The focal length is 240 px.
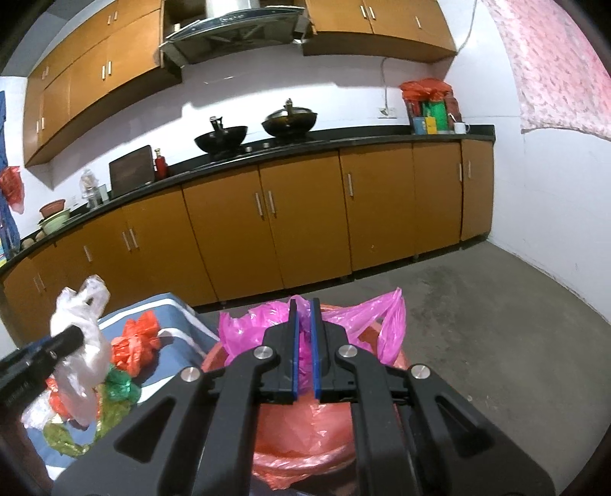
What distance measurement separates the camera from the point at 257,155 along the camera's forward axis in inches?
37.89

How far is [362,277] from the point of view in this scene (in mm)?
1322

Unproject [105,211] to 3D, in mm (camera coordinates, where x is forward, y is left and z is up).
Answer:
(919, 1077, 203)

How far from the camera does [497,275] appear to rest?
1011 millimetres

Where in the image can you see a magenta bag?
(248, 324)

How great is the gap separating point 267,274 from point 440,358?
0.908 m

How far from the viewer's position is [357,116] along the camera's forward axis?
1.456m

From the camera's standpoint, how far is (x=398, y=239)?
4.070ft

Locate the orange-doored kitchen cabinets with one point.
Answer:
(262, 214)

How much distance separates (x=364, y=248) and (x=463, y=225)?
2.381ft

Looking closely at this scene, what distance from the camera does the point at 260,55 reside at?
1.202 meters

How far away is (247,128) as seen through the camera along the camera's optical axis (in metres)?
1.146

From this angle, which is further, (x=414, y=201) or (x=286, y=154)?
(x=414, y=201)

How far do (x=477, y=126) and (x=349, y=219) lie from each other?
1217 mm

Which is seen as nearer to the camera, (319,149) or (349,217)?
(319,149)

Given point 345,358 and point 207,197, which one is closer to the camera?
point 345,358

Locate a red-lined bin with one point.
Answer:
(305, 431)

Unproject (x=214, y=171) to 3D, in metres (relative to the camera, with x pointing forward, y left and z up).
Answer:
(0.966, 0.403, 0.348)

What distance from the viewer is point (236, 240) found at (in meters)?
1.102

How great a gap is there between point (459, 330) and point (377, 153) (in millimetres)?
899
